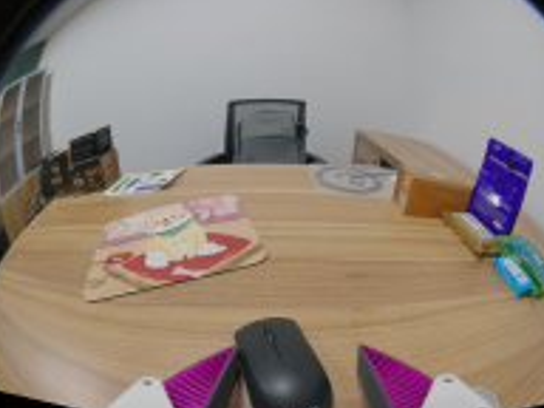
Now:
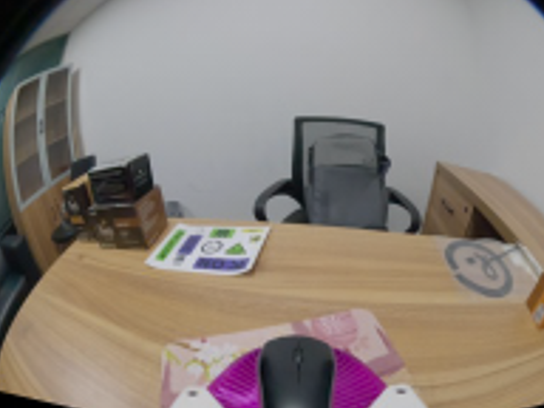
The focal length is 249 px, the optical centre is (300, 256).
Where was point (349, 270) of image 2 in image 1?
[231, 180]
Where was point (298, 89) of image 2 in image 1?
[236, 78]
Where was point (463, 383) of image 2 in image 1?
[296, 228]
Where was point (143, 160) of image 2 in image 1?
[106, 129]
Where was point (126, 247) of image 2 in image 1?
[91, 190]
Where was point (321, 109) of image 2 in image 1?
[256, 93]
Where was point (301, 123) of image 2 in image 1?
[234, 105]
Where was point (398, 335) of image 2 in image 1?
[250, 205]
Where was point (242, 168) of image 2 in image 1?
[187, 151]
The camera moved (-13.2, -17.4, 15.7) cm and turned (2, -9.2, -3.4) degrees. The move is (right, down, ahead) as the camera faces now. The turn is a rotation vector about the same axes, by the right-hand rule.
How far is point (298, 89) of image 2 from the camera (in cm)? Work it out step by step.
Match in image 1: (236, 78)
Lens distortion: too large to triangulate
Depth by eye ≈ 123.8 cm
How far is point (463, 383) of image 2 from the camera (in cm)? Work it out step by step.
Match in image 1: (296, 228)
Lens distortion: too large to triangulate
Depth by eye ≈ 20.9 cm
